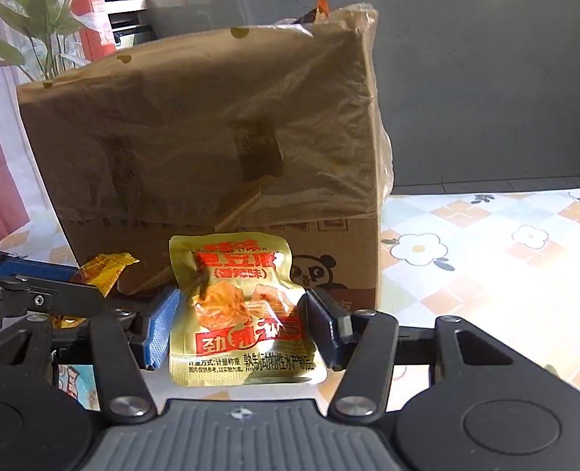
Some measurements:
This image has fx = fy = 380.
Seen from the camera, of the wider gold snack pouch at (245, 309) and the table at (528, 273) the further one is the table.
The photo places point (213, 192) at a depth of 26 cm.
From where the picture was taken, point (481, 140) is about 140 cm away.
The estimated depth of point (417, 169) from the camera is 152 cm.
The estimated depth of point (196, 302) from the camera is 13 cm.
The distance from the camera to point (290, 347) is 13 cm.
